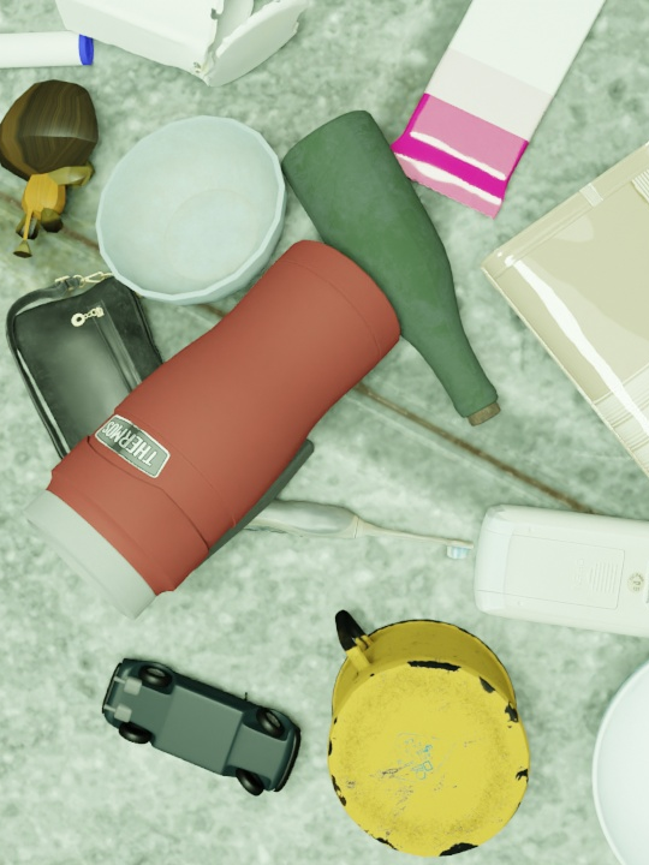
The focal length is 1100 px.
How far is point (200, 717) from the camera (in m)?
0.598
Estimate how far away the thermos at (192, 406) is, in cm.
56.5
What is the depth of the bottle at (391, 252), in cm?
58.2
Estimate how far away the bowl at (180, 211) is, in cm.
59.7
